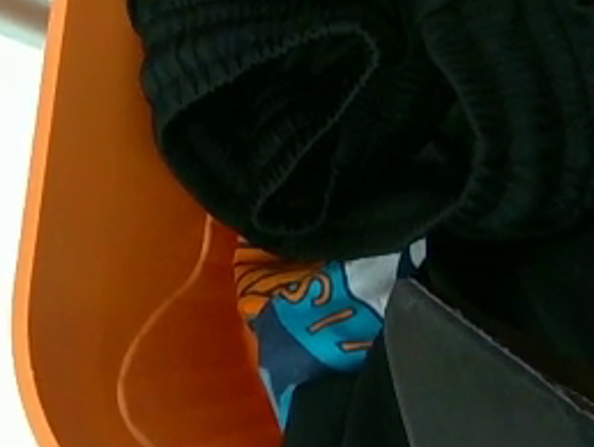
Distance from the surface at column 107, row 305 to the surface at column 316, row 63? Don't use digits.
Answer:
twelve centimetres
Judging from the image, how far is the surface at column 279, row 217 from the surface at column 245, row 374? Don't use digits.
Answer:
seven centimetres
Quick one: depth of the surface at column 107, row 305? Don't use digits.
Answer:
thirty-four centimetres
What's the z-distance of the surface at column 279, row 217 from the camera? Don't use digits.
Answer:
thirty-five centimetres
